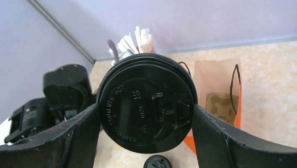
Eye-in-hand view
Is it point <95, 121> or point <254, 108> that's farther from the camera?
point <254, 108>
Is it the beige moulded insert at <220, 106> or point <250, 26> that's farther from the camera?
point <250, 26>
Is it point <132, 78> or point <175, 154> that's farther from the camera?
point <175, 154>
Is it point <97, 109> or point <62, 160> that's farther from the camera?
point <97, 109>
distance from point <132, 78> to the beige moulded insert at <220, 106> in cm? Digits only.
54.9
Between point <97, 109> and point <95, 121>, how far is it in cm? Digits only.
1.0
